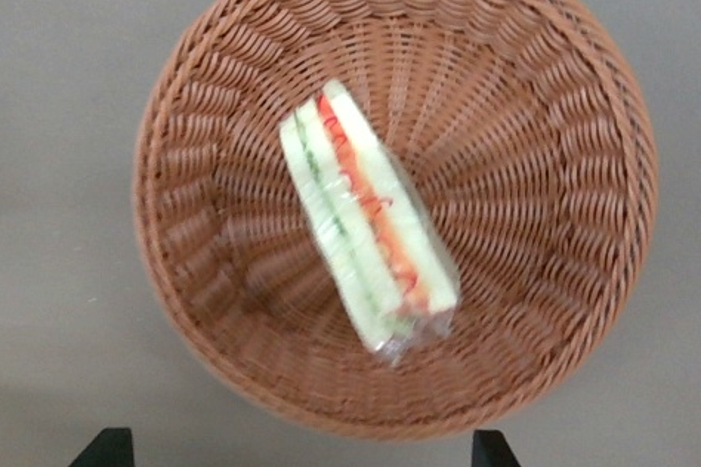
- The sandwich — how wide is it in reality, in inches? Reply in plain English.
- It's about 2.1 inches across.
